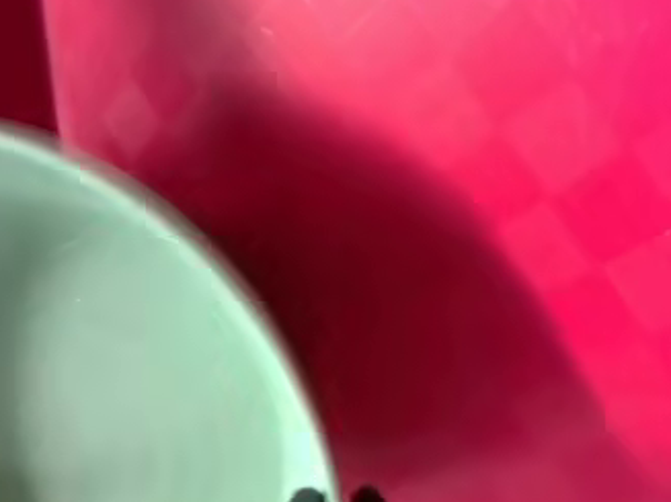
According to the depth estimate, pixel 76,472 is 15 cm from the camera.
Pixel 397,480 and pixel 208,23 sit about 9 cm from each other.
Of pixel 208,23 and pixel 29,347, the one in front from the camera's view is pixel 208,23.
